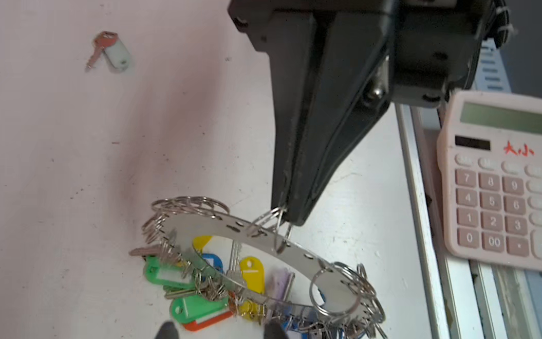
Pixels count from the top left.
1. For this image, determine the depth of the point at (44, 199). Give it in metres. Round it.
0.30 m
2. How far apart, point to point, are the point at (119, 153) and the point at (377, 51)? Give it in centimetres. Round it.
27 cm
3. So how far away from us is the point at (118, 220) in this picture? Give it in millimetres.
306 mm
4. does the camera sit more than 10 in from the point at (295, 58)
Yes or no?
no
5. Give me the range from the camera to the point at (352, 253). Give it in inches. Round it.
13 in
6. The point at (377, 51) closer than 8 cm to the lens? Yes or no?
no
